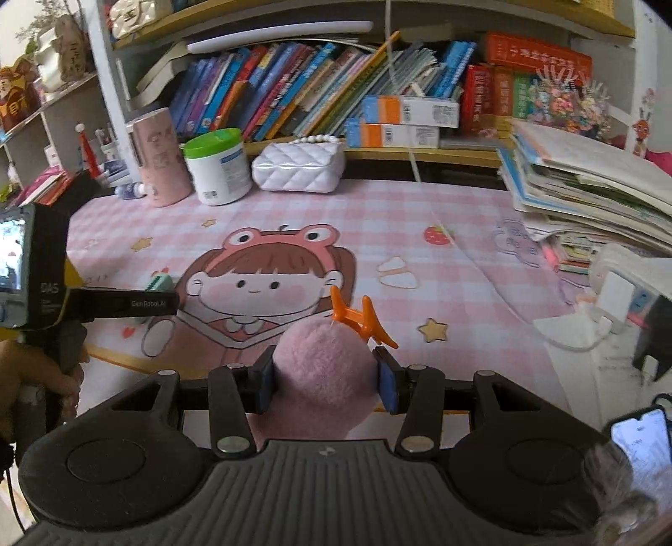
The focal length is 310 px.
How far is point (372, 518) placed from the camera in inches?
1.43

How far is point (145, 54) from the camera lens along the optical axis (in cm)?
45.1

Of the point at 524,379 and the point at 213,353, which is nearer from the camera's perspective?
the point at 524,379

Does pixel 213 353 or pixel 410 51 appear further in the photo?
pixel 410 51

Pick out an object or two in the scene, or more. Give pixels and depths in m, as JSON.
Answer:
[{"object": "mint tape dispenser", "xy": [158, 280], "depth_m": 0.312}, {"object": "pink pompom", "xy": [321, 378], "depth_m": 0.103}, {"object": "bookshelf", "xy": [315, 92], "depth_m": 0.467}, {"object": "tabletop", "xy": [462, 234], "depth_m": 0.337}, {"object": "pink checked mat", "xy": [420, 214], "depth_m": 0.375}]

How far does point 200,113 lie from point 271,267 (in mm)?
411

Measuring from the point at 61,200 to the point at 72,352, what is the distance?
613 mm

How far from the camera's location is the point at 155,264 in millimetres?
357

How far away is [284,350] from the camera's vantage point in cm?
11.2

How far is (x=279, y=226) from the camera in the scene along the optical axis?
38.5cm

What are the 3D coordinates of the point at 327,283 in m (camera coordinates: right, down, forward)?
(0.004, 0.005, 0.301)

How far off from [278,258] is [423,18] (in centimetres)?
48.1

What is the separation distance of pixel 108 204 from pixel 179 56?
34.3 cm

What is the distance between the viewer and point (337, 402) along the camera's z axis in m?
0.102

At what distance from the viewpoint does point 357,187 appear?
1.447ft

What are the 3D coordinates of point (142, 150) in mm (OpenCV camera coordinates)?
(-289, -203, 408)

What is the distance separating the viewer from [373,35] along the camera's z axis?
39.6 cm

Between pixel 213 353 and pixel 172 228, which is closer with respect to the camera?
pixel 213 353
